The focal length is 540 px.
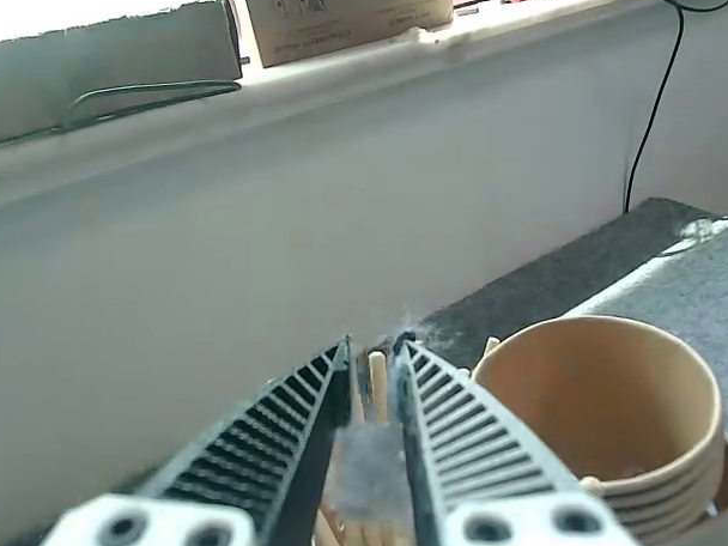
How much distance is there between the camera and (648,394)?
0.637 ft

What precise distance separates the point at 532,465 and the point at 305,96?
0.344 m

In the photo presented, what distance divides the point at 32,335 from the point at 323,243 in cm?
22.4

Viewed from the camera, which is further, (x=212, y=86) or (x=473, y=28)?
(x=473, y=28)

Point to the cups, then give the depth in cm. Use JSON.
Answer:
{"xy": [596, 402], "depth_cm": 21.1}

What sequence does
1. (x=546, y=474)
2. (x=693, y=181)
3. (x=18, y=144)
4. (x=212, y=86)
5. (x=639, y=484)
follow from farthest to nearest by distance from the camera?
(x=693, y=181), (x=212, y=86), (x=18, y=144), (x=639, y=484), (x=546, y=474)

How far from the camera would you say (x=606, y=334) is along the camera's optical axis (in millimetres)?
197

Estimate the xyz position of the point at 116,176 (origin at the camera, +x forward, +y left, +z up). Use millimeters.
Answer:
(363, 165, 64)

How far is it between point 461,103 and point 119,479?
1.416 feet

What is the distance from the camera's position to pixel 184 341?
0.432 metres

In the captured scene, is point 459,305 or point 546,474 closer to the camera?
point 546,474

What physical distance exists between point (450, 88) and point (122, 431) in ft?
1.297

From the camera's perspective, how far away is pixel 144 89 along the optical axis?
0.332 meters

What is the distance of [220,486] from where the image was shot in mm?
86

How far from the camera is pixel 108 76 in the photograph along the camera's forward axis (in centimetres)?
32.4

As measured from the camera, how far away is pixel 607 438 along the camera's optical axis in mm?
214

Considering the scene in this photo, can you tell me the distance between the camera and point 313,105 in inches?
15.53

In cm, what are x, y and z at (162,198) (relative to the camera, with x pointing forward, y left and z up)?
(38.5, 14.3, 5.3)
